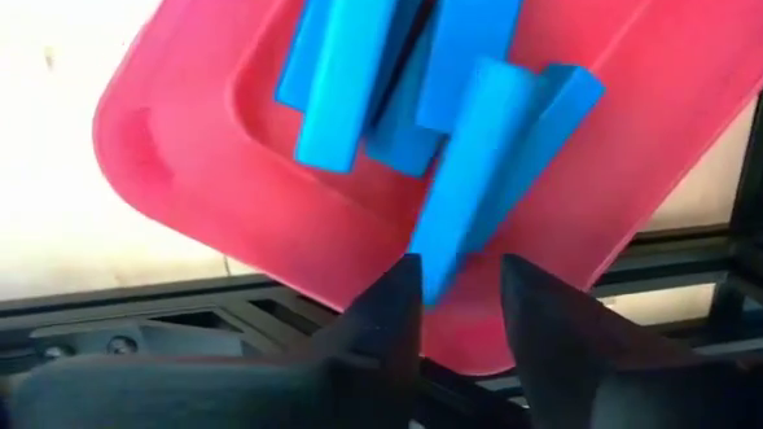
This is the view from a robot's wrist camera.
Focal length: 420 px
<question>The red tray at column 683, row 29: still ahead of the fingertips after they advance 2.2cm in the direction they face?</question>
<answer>Yes.</answer>
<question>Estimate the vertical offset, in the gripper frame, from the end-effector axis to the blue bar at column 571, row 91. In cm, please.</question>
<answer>4.2cm up.</answer>
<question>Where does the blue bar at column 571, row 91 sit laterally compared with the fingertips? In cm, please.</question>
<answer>4.1cm right.</answer>
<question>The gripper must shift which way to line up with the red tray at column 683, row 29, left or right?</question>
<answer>Right.</answer>
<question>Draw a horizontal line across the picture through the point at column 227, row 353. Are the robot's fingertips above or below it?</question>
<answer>Above.</answer>
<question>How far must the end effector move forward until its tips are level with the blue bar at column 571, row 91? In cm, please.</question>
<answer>Approximately 4.7cm.</answer>
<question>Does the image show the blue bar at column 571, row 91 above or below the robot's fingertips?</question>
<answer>Above.</answer>
